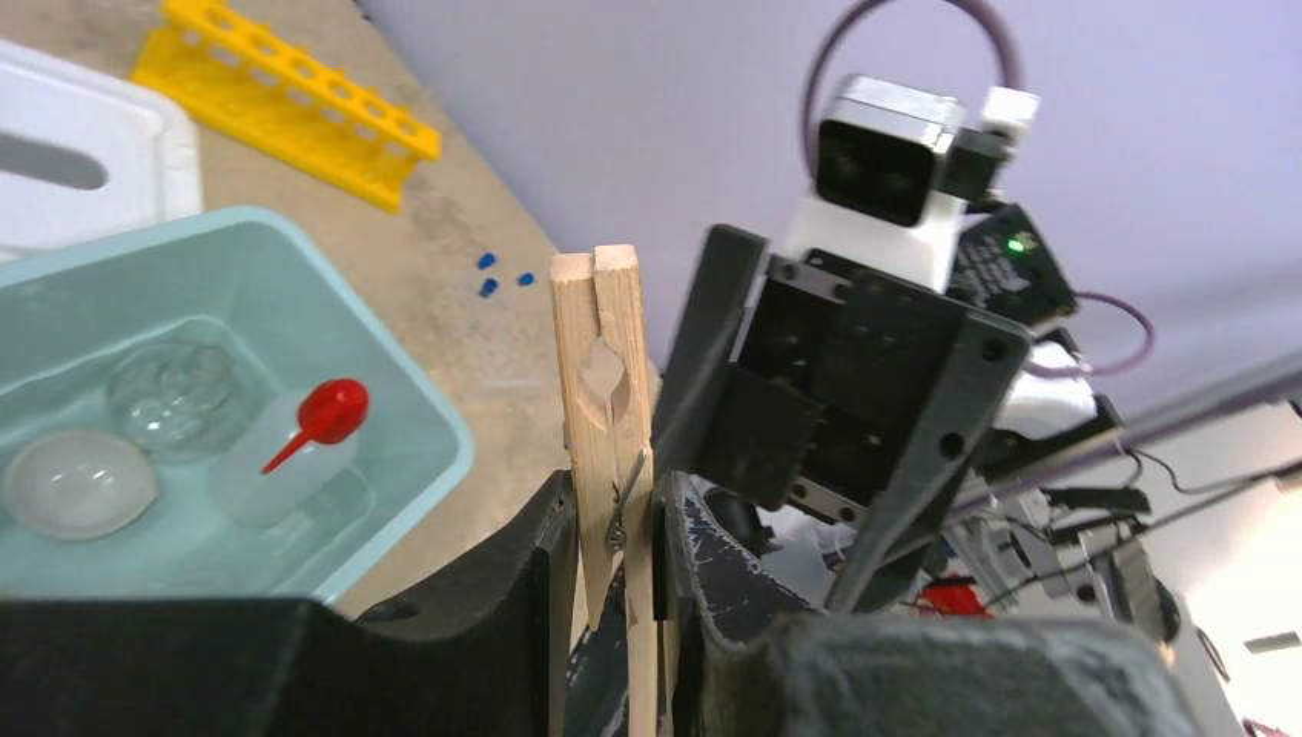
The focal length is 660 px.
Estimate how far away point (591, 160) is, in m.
0.854
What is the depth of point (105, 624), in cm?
3.3
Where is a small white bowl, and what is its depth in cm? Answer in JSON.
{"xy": [77, 482], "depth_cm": 37.8}
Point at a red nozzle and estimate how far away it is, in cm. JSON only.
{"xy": [333, 412], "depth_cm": 37.8}
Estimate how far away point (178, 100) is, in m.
0.551
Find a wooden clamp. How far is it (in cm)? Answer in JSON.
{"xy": [604, 383], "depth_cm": 13.1}
